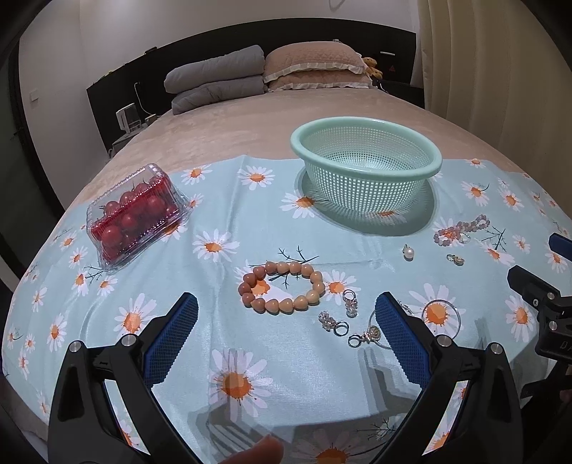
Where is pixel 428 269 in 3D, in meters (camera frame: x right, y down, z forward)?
(0.151, 0.039, 0.196)

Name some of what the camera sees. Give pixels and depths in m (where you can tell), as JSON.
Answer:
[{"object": "bed", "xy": [250, 132], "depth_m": 0.519}, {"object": "tomato box", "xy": [134, 214], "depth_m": 0.250}, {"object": "bead bracelet", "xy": [282, 287]}, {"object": "rings", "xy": [351, 306]}, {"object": "basket", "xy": [365, 164]}, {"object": "daisy-print cloth", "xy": [229, 218], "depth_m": 0.274}]

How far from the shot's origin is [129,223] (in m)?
0.247

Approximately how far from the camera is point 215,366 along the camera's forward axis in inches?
5.78

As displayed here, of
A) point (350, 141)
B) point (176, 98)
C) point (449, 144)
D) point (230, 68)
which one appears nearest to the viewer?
point (350, 141)

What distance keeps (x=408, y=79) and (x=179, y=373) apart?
2207 millimetres

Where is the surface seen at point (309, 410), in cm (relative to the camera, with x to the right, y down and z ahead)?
(1.7, 13.0, 12.1)

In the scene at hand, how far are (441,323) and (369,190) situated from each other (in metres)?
0.155

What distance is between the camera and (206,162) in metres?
0.413

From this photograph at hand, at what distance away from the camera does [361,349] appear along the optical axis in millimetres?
150

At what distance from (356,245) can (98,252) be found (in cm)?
35.3

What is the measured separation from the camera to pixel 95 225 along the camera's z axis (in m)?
0.221

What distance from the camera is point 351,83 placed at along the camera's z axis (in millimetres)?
1092

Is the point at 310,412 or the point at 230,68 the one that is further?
the point at 230,68

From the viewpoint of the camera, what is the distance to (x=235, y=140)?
0.488m

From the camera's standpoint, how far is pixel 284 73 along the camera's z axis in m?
1.095

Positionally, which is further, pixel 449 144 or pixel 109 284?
pixel 449 144

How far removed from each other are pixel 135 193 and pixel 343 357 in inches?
12.47
